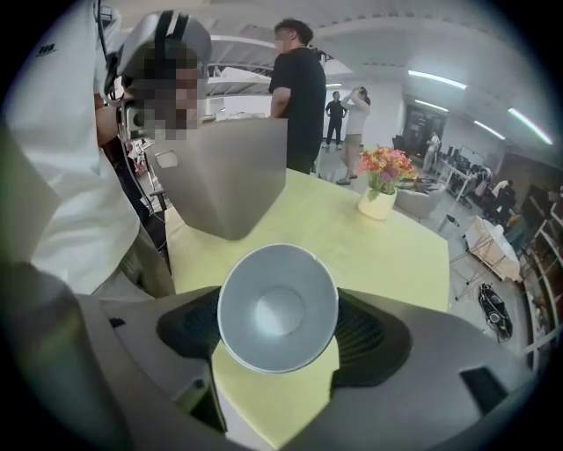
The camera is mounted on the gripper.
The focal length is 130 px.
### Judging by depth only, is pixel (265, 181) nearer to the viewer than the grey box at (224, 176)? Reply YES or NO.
NO

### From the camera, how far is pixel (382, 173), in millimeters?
233 mm

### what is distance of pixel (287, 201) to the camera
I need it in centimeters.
42 cm

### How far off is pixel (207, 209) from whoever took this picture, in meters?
0.24 m

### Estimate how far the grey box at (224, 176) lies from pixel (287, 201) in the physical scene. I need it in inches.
10 in

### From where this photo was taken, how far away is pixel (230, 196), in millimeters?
235 mm

